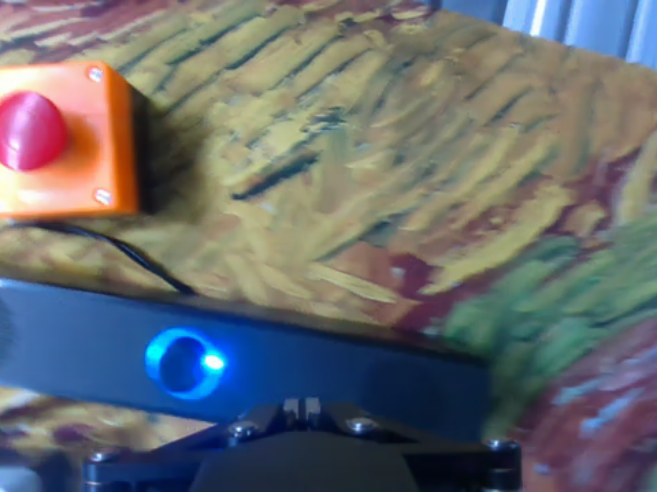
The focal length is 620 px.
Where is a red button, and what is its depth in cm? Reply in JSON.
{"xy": [28, 135], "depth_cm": 30.3}
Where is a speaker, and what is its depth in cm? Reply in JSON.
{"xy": [186, 356], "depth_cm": 32.7}
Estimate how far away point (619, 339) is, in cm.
37.0
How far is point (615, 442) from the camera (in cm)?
36.8
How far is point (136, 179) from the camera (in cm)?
35.8
